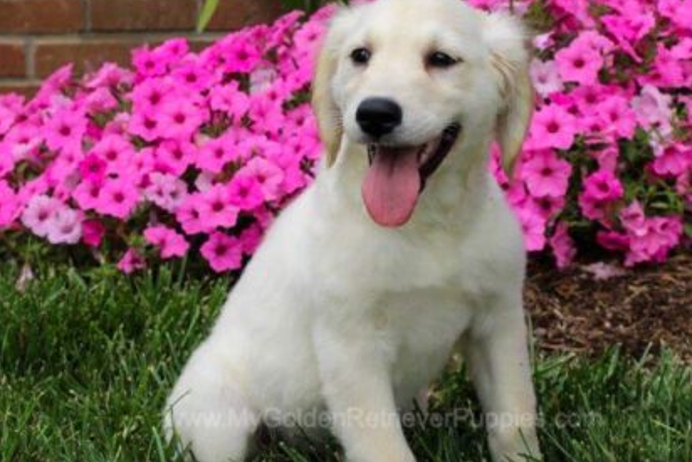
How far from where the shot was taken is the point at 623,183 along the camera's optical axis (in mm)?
4267

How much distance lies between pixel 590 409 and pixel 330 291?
0.81 m

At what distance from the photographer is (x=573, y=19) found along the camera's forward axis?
4626 mm

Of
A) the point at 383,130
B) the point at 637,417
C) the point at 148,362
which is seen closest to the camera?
the point at 383,130

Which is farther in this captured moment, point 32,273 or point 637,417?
point 32,273

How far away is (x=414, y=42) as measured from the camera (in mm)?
2641

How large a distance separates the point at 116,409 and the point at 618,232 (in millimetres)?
1610

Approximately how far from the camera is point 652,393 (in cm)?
326

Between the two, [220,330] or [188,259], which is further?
[188,259]

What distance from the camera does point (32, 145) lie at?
4.61 m

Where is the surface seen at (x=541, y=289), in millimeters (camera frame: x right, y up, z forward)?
(556, -167, 4198)

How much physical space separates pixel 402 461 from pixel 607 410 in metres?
0.65

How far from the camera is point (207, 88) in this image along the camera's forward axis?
187 inches

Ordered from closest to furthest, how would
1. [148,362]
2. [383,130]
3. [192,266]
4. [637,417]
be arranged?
[383,130], [637,417], [148,362], [192,266]

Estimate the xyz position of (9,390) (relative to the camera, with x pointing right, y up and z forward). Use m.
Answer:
(-0.76, -0.36, 3.37)

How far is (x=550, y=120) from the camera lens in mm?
4135

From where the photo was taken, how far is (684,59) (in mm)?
4469

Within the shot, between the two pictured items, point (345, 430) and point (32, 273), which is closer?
point (345, 430)

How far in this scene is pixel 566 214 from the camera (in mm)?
4274

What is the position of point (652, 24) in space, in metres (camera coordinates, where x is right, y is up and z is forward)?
(0.94, 0.63, 4.52)

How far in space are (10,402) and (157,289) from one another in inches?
33.5

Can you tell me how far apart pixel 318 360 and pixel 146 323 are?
1087 mm

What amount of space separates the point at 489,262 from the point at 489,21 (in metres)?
0.46
